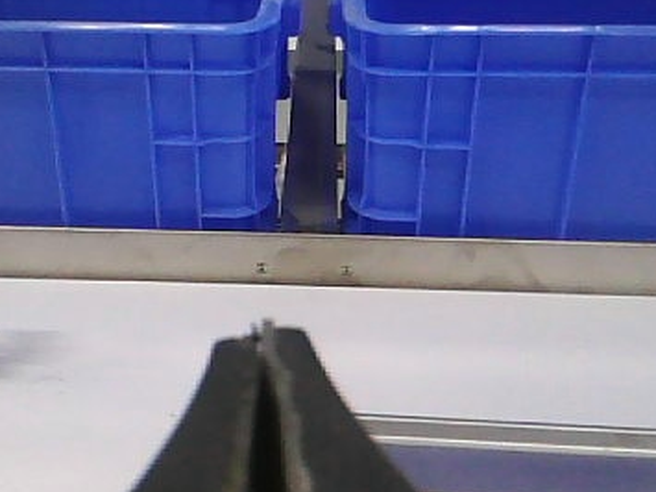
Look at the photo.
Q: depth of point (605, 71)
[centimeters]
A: 54.4 centimeters
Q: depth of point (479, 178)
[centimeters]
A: 58.8 centimeters
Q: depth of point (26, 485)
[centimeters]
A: 42.6 centimeters
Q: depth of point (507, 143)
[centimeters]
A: 57.3 centimeters
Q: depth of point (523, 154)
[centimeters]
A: 57.7 centimeters
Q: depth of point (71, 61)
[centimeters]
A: 54.5 centimeters
